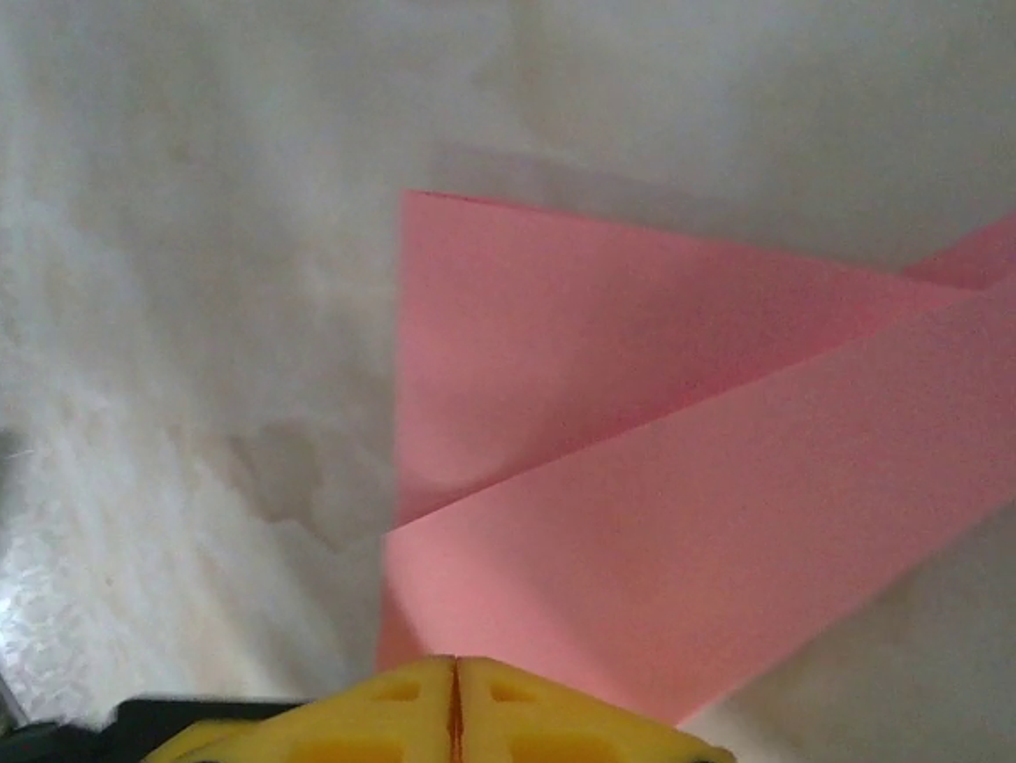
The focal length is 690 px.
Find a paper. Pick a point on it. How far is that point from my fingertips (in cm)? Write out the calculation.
Where the fingertips would meet: pixel (458, 690), depth ~ 9.3 cm
Paper: pixel (677, 447), depth ~ 8.8 cm
Ahead = object depth - fingertip depth = 8.8 - 9.3 = -0.5 cm
Right of the fingertips ~ 2.8 cm
Down from the fingertips ~ -3.3 cm
Distance = sqrt(ahead**2 + right**2 + down**2) = sqrt((-0.5)**2 + 2.8**2 + (-3.3)**2) = 4.4 cm
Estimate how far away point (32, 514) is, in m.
0.337
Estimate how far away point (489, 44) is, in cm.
9.5
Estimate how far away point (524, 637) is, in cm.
11.3
